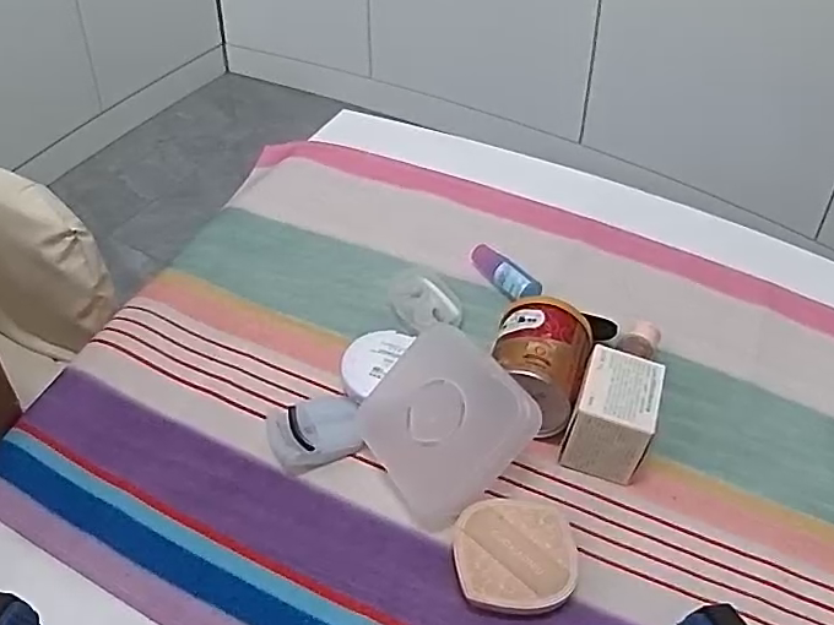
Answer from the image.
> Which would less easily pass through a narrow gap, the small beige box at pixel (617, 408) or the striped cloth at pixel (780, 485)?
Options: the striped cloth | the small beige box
the striped cloth
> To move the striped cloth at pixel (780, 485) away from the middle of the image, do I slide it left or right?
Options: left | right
right
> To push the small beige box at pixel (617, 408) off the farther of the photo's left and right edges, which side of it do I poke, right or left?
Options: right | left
right
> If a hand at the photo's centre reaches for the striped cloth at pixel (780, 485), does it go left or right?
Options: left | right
right
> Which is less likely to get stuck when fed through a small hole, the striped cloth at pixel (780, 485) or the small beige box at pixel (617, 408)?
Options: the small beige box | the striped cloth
the small beige box
